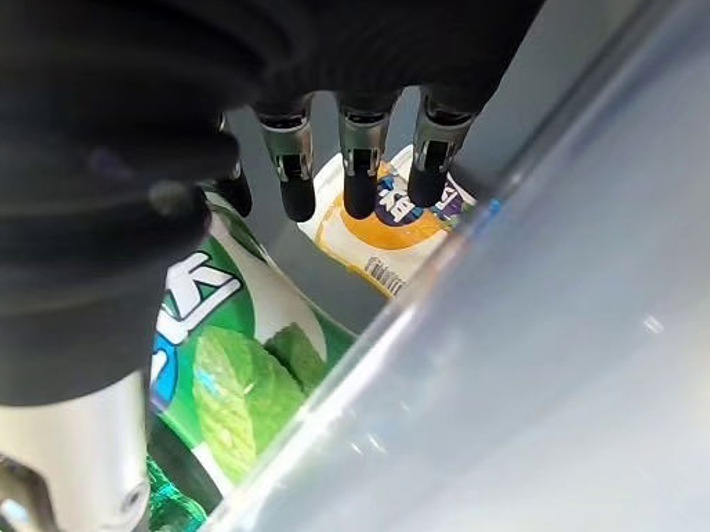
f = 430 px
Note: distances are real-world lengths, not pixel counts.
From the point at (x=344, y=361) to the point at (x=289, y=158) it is 0.071 metres.
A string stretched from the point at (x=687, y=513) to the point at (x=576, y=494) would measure 0.030 metres.
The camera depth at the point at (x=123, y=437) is 0.069 metres.
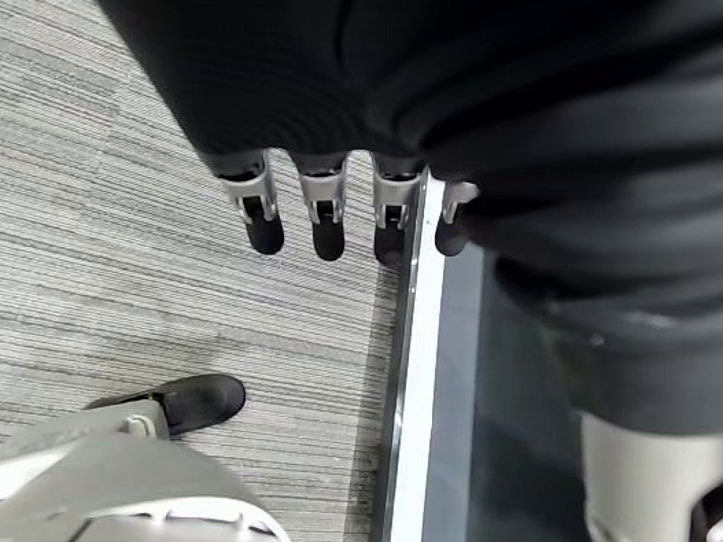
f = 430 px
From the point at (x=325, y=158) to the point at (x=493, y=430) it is 0.517 metres.
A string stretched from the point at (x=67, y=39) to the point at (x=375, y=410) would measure 0.634 metres.
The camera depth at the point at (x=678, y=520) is 0.082 metres.
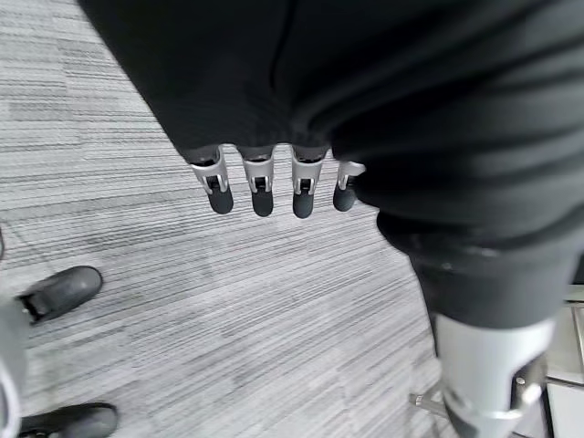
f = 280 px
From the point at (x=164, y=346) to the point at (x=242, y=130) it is 0.593 metres.
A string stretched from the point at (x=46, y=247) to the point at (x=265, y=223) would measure 0.403 metres.
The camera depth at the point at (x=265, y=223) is 0.684 metres.
